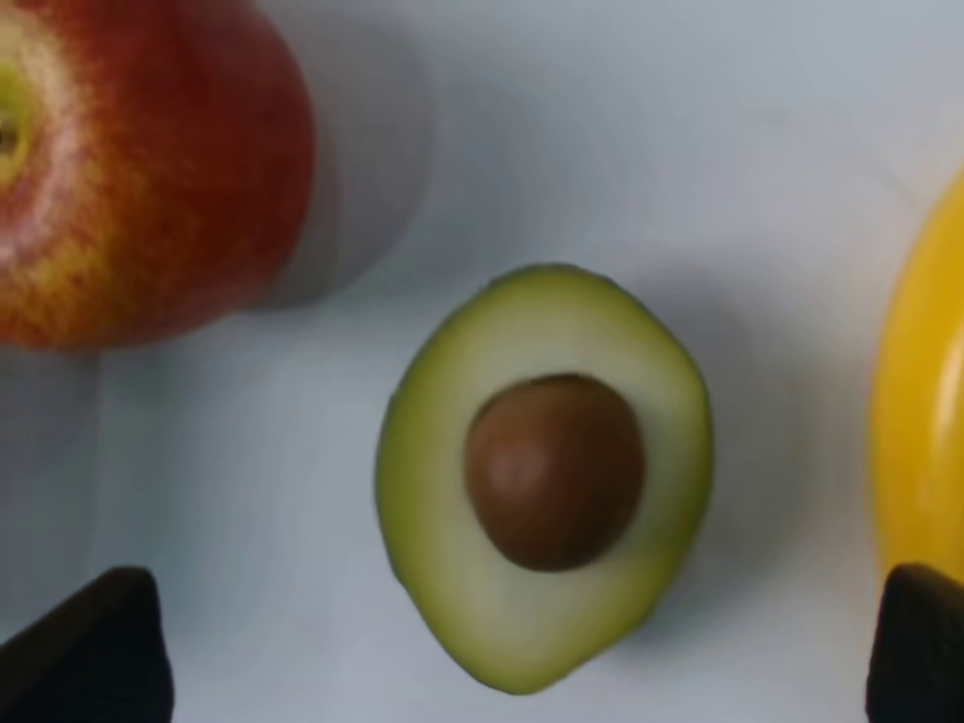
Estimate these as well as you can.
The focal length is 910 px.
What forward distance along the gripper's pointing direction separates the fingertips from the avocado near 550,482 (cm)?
Approx. 4.2cm

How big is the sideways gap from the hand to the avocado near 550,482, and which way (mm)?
Right 10mm

